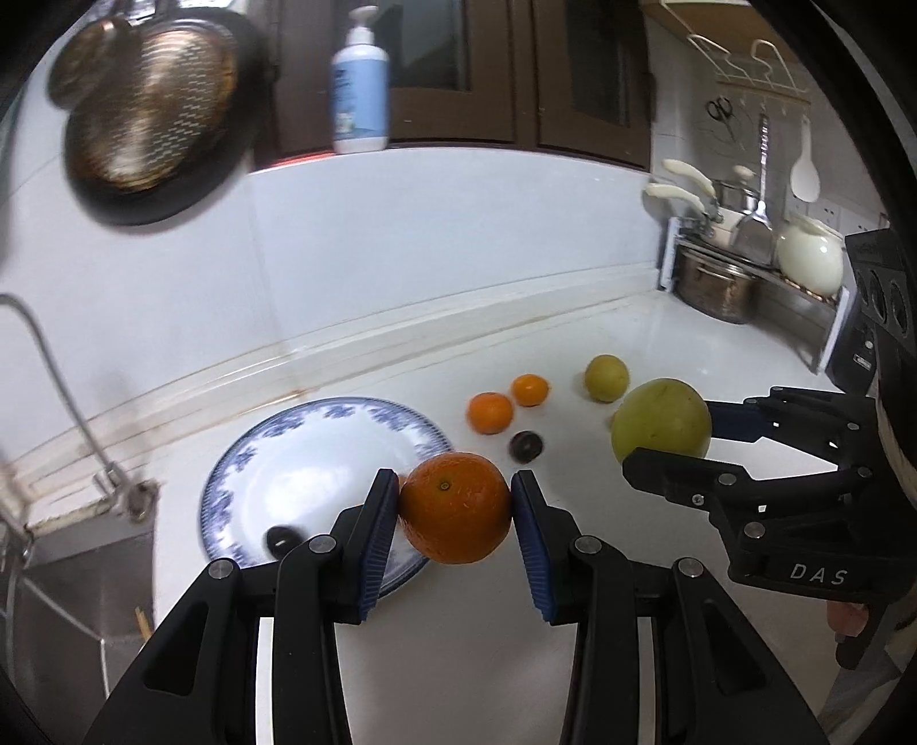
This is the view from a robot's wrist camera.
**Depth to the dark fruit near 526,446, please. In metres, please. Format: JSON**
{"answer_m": 0.271}

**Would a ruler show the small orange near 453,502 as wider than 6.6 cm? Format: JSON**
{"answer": false}

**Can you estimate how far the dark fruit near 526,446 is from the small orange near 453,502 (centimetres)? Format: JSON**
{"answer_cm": 17.4}

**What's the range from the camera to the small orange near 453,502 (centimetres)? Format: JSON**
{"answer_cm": 10.7}

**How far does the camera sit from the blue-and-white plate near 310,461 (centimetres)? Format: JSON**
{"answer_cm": 28.2}

